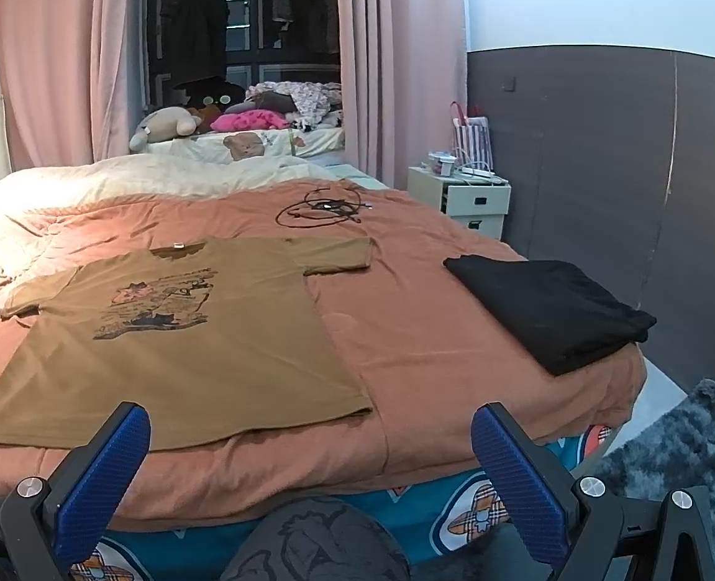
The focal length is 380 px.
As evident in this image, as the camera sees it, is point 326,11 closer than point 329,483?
No

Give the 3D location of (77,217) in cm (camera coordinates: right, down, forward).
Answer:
(-93.5, -25.5, 108.0)

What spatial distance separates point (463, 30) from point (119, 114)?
1830 millimetres

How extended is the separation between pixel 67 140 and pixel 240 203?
1.20 metres

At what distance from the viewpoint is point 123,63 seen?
133.5 cm

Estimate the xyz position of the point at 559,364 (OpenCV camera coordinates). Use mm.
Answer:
(277, 98, 484)

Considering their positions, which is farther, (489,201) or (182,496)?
(489,201)

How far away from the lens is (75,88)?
131.0 centimetres

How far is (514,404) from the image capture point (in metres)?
0.45

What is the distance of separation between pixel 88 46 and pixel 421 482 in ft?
6.82

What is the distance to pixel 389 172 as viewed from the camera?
1925mm

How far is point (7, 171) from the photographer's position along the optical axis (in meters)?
1.26

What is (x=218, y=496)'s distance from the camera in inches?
14.06

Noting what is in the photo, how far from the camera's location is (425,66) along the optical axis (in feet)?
5.88

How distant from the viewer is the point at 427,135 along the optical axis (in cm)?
191.6

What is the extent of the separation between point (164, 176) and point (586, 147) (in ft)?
5.60

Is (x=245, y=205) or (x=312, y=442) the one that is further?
(x=245, y=205)

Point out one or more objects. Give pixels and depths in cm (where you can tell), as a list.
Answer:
- white nightstand (465,197): 182.6 cm
- coiled cable (322,210)
- folded black garment (552,306)
- grey rug (707,474)
